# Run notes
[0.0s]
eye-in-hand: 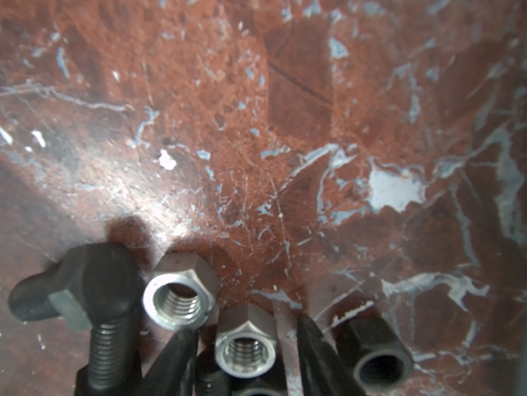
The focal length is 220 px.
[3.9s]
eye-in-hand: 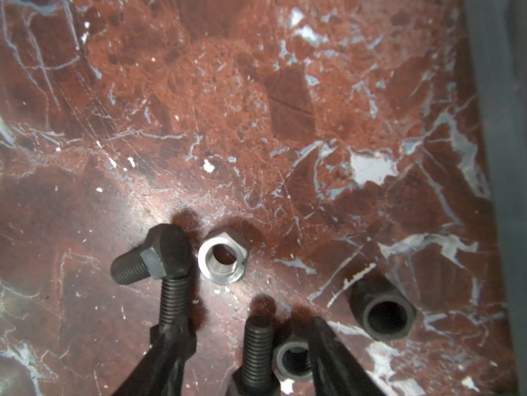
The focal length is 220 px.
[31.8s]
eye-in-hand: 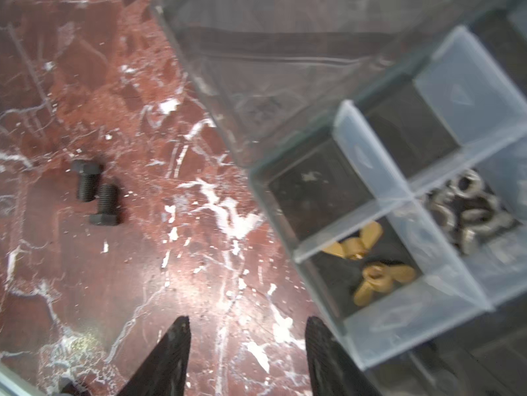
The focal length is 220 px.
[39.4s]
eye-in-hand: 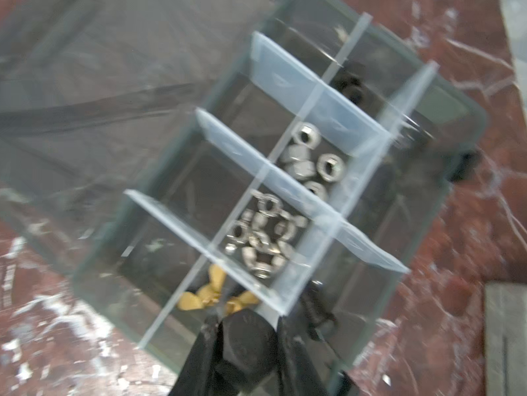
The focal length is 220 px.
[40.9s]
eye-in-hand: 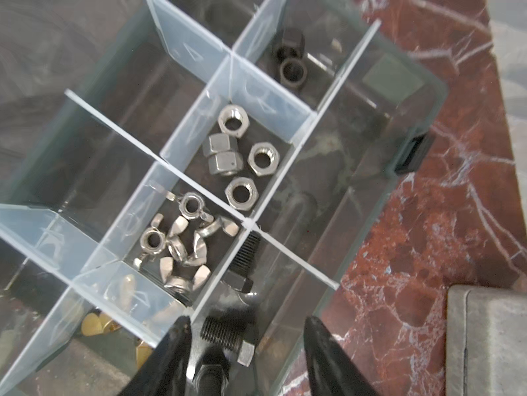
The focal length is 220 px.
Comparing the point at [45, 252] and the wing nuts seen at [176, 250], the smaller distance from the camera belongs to the point at [45, 252].
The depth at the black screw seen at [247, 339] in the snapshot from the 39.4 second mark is 8 cm.
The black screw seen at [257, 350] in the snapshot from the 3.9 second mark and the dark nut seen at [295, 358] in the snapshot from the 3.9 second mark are 2 cm apart.
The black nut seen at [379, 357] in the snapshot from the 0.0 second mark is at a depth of 9 cm.
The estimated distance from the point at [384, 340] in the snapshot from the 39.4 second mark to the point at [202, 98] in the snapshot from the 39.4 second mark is 28 cm.
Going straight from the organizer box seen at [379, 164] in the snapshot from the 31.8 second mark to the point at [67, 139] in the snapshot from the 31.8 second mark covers 32 cm.
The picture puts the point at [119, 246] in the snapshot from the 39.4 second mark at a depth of 19 cm.
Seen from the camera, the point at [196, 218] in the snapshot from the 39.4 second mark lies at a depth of 20 cm.
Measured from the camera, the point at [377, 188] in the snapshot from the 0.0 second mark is 8 cm away.
